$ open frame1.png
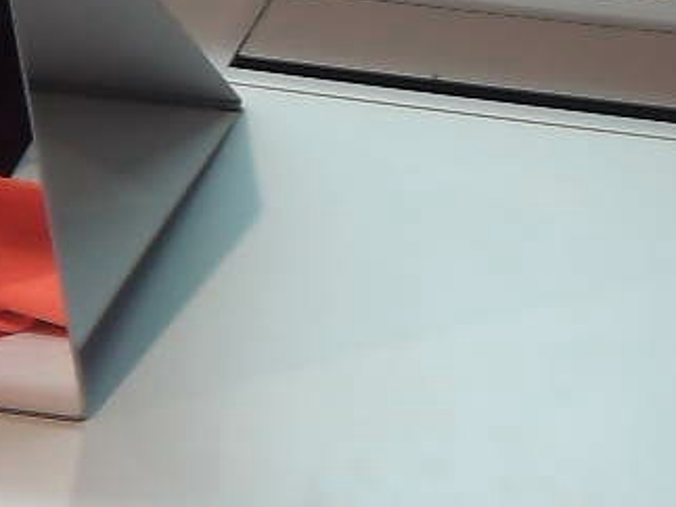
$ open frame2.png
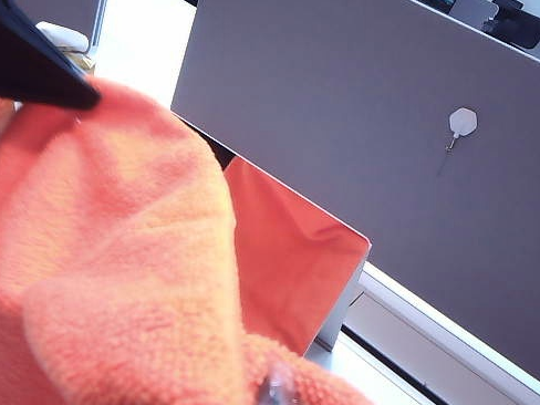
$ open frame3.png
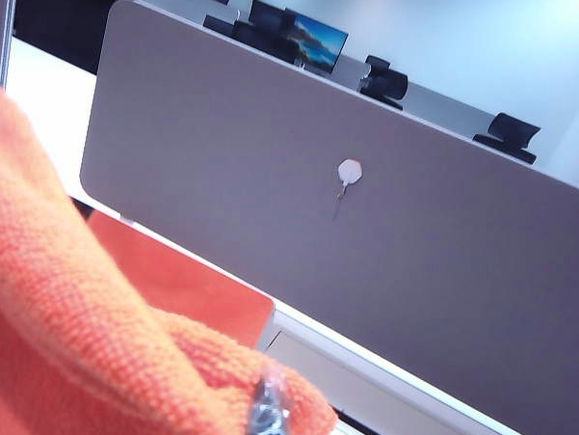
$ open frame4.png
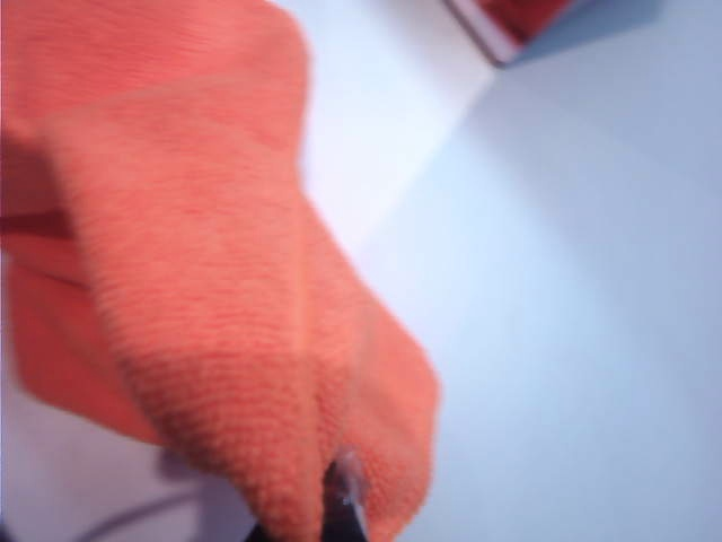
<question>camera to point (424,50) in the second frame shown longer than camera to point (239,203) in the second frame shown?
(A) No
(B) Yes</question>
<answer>(B)</answer>
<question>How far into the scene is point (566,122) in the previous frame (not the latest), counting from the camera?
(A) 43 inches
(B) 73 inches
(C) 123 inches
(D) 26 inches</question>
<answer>(C)</answer>
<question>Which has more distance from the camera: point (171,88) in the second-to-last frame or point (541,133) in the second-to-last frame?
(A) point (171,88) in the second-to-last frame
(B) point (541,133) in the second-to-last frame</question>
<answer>(B)</answer>
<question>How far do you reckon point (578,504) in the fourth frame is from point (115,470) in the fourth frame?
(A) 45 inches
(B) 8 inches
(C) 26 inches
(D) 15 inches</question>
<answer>(B)</answer>
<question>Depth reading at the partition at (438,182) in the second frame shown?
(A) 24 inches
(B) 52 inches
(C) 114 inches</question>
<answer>(A)</answer>
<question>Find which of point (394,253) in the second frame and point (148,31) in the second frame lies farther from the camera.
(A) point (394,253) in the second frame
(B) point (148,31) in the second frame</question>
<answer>(B)</answer>
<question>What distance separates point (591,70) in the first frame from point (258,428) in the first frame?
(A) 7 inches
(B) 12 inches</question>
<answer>(B)</answer>
